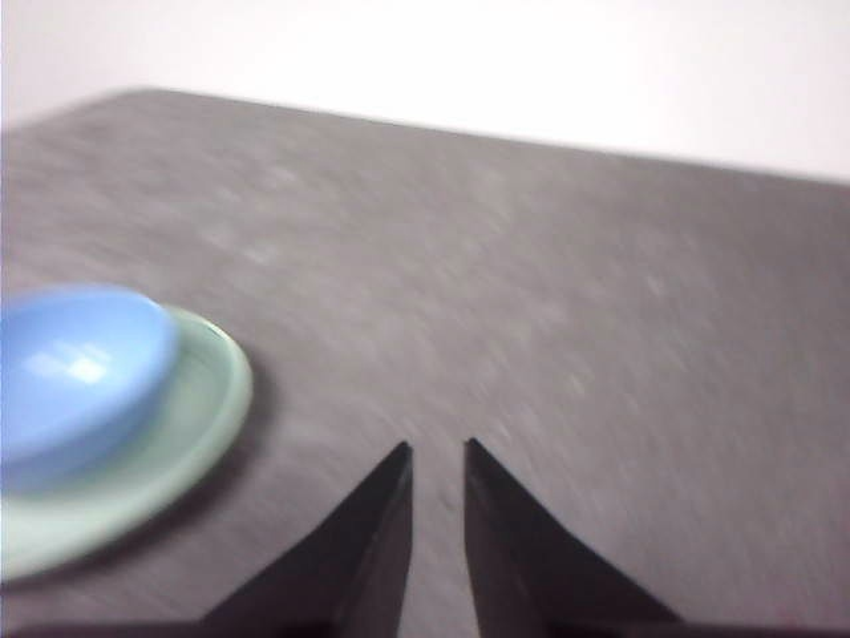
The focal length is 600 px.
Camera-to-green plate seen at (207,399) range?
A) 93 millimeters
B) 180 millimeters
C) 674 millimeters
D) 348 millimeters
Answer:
D
